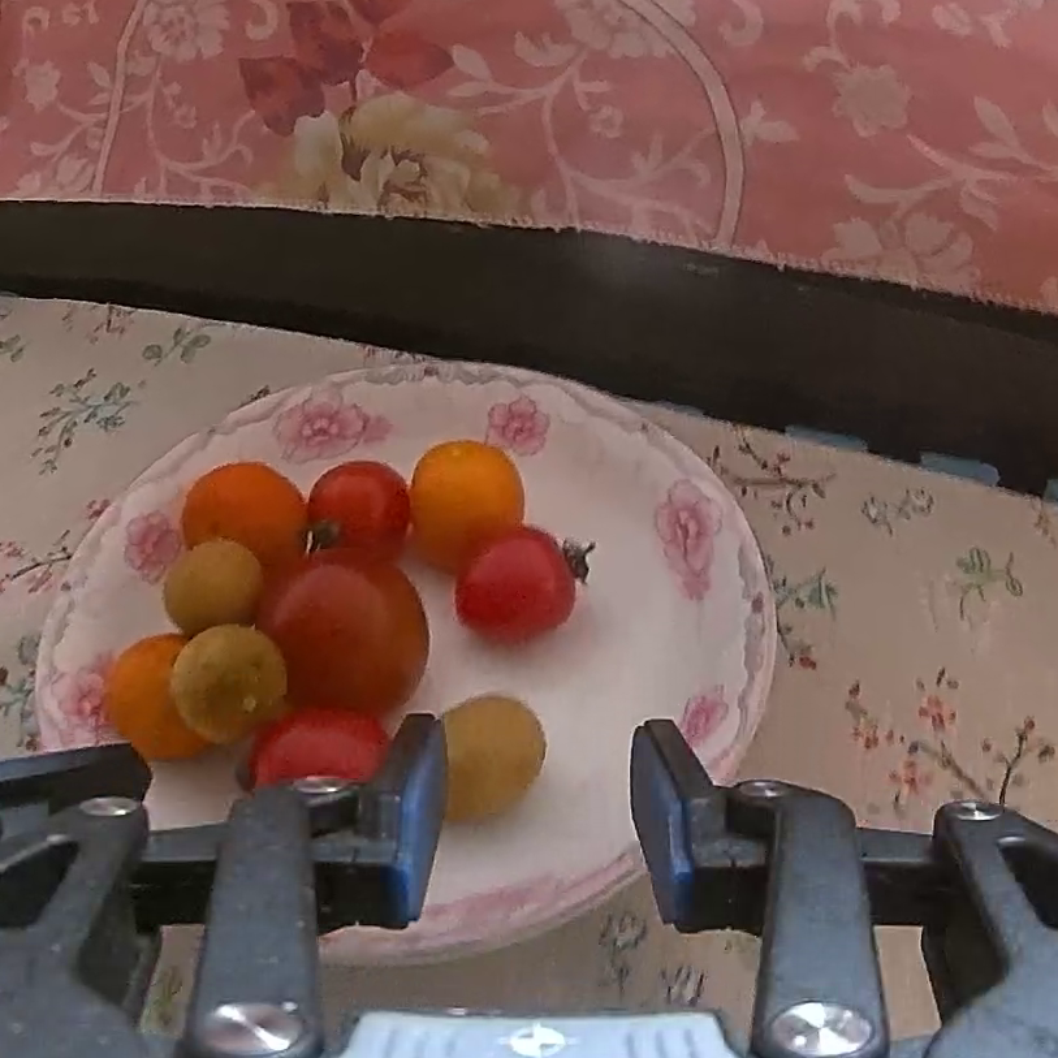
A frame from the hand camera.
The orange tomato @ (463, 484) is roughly one inch across.
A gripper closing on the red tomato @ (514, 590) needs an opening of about one inch.
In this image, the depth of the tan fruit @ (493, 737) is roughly eight inches.
